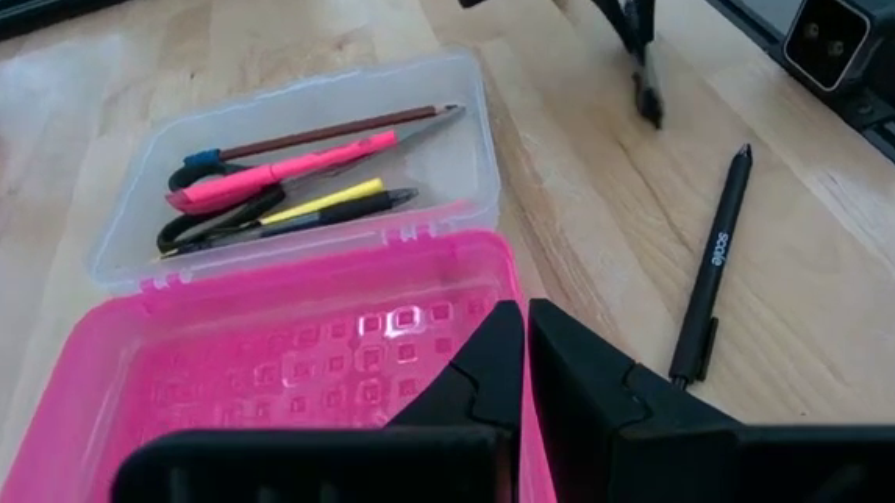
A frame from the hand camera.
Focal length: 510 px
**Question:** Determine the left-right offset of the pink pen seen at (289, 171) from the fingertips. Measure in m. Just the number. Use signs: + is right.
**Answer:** -0.122

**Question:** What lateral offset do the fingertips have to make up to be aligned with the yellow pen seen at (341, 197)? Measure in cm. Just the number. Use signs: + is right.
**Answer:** -8.7

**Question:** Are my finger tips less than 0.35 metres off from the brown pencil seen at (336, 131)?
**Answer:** Yes

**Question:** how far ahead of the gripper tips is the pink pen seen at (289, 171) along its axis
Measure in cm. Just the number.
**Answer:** 20.3

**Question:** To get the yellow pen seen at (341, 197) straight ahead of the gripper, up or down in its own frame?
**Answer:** down

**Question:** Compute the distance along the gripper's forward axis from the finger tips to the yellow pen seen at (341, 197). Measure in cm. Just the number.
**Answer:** 18.6

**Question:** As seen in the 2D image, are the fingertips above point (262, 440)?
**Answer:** Yes

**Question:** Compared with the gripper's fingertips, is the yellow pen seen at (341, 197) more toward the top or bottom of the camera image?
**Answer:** Top

